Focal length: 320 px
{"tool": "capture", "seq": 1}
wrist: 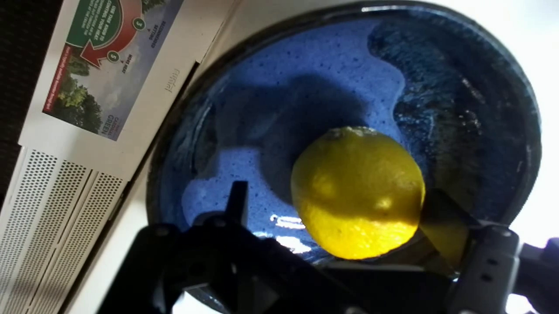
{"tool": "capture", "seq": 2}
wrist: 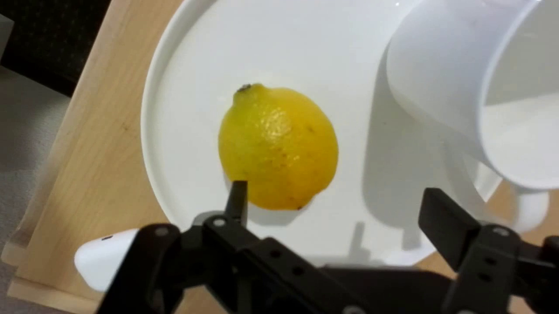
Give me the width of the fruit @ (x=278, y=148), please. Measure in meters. roughly 0.070 m
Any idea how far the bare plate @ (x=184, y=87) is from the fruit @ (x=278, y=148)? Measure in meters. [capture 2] Best guess: 0.091 m.
